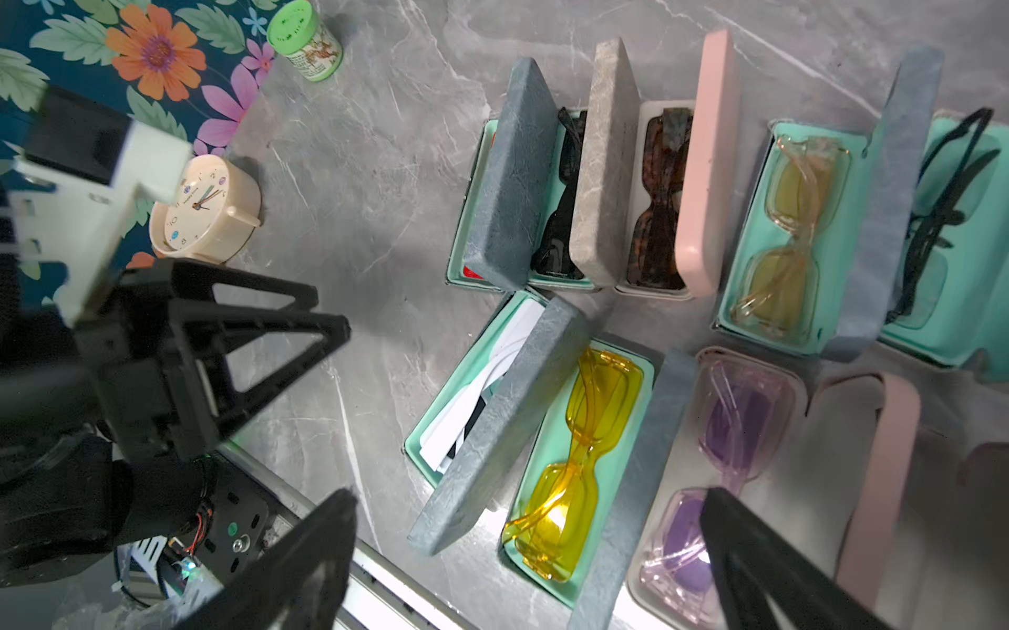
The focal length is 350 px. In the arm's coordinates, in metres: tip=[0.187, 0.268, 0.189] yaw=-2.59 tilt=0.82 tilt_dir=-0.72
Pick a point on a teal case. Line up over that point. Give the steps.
Teal case: pixel (930, 326)
Where the gripper would land: (586, 462)
Offset right in the picture ≈ 0.208 m
Offset up in the picture ≈ 0.077 m
Picture right, in the arm's axes = (cos(yaw), sin(yaw)) = (cos(-2.59), sin(-2.59)) = (-0.852, -0.524)
Picture up, in the arm's axes = (-sin(yaw), cos(yaw)) = (0.524, -0.852)
Move = offset right × picture right + offset up × picture up = 0.208 × (-0.852, -0.524) + 0.077 × (0.524, -0.852) = (-0.137, -0.175) m
Target = tip + move = (0.187, 0.268) + (-0.137, -0.175) = (0.050, 0.093) m
Length of the move = √((-0.137)² + (-0.175)²) = 0.222 m
Already lined up (within 0.02 m)? 0.222 ≥ 0.02, so no
